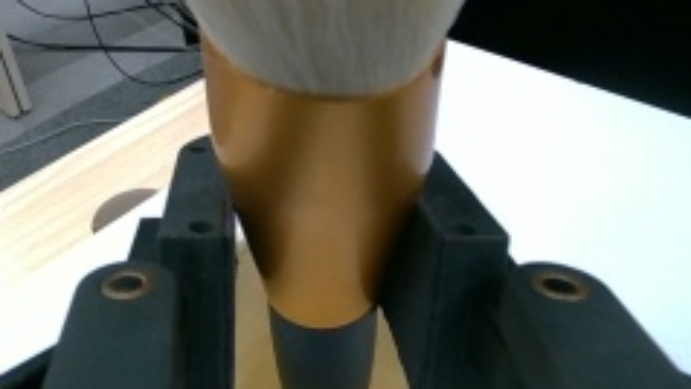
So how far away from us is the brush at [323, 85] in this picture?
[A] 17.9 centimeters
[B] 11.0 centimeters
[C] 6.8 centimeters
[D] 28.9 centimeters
C
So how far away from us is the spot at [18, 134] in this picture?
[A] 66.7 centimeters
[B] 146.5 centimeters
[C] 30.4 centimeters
B
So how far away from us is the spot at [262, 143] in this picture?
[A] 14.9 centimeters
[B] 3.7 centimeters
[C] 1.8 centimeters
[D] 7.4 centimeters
D
